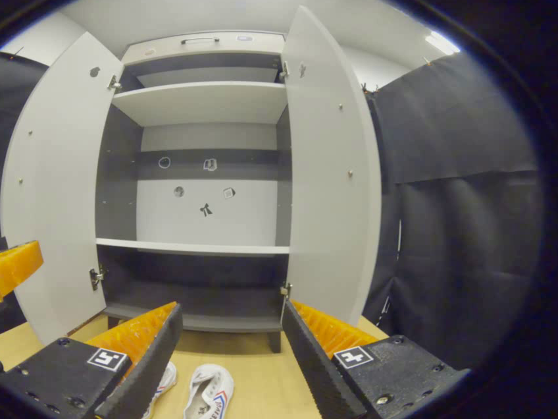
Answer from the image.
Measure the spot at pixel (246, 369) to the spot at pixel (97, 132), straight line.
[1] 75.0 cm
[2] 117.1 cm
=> 1
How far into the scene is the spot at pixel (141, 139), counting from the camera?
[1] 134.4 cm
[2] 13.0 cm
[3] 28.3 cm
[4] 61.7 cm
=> 4
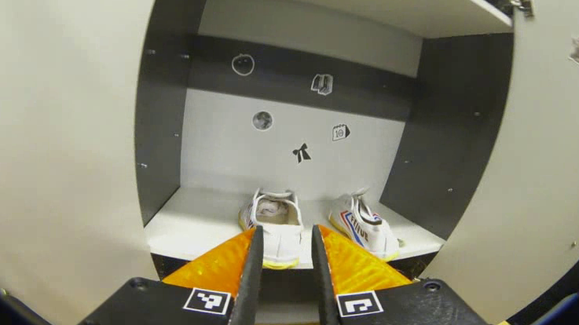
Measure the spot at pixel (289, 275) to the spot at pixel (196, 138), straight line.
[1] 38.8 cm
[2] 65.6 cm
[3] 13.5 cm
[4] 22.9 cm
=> 1
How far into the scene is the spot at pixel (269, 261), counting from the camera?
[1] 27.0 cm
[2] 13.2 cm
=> 1
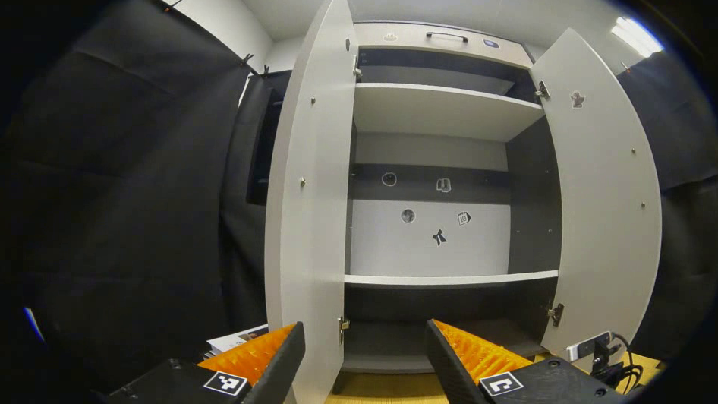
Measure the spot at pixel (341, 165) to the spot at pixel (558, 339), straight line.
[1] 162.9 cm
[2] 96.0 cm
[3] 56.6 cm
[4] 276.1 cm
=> 3
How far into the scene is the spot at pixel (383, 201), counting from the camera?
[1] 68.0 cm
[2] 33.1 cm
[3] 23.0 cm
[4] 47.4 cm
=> 1
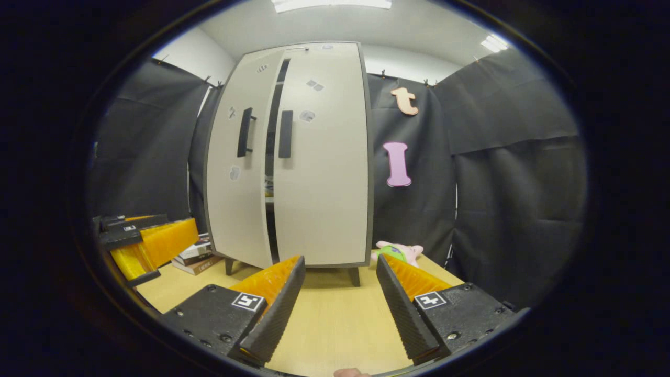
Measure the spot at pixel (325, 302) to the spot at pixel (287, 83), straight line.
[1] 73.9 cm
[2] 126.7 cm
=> 1
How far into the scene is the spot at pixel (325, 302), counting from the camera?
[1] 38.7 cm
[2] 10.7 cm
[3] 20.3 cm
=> 1
